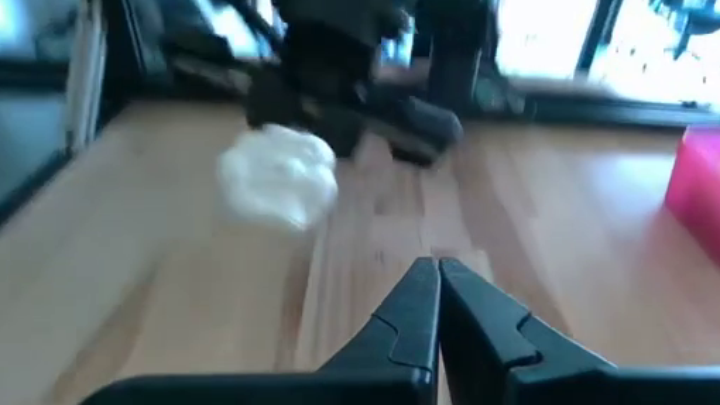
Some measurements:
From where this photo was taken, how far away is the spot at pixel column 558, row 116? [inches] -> 20.5 in.
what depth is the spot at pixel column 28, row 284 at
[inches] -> 12.4 in.
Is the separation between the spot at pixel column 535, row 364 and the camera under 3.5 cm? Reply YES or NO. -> NO.
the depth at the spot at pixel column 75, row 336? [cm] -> 28.3 cm.
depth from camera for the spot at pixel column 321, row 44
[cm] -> 25.5 cm.
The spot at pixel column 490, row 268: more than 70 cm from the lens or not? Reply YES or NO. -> NO.
